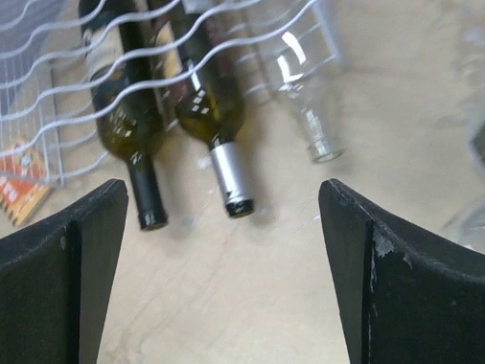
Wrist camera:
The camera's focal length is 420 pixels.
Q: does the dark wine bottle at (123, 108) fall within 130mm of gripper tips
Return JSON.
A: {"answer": false}
